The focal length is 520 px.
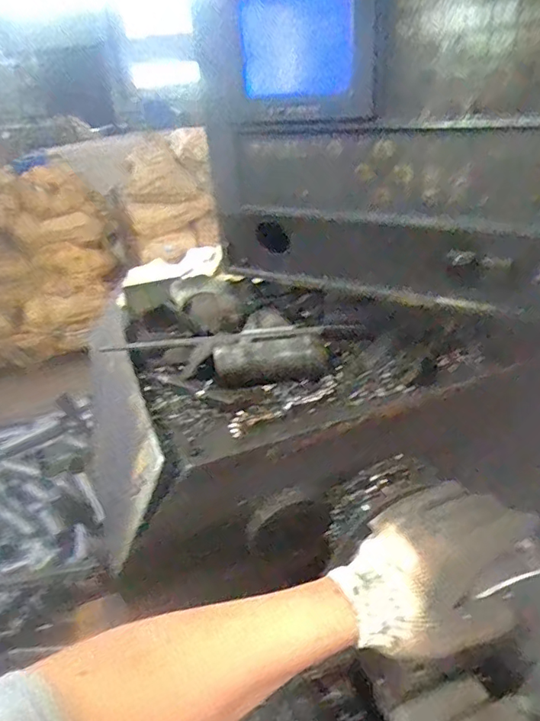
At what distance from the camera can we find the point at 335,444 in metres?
0.53

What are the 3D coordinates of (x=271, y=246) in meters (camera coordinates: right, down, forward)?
(0.001, -0.131, 0.595)

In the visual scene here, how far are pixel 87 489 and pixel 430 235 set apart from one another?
1.20 m

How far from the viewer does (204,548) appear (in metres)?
0.53

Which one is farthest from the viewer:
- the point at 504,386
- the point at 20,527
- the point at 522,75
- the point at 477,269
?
the point at 20,527

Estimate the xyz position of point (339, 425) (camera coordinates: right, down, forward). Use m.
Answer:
(0.072, 0.067, 0.531)

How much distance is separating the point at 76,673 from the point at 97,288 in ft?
8.24

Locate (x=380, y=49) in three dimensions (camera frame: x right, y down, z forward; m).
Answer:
(0.095, -0.267, 0.445)

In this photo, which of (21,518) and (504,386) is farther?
(21,518)

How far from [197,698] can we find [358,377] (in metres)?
0.34

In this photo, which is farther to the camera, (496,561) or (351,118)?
(351,118)

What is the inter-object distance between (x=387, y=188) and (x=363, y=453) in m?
0.27

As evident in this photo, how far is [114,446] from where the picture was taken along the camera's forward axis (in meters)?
1.38

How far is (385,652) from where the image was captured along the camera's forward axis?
390 millimetres

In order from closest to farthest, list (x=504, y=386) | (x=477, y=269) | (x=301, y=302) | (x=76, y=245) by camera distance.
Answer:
(x=477, y=269) < (x=504, y=386) < (x=301, y=302) < (x=76, y=245)

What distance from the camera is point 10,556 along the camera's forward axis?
1.30m

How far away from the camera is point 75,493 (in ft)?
4.56

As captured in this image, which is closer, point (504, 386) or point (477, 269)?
point (477, 269)

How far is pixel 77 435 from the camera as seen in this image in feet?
4.69

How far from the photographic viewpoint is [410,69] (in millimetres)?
436

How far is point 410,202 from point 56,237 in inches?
95.88

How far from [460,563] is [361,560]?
0.258 ft

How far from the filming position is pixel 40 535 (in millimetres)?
1366
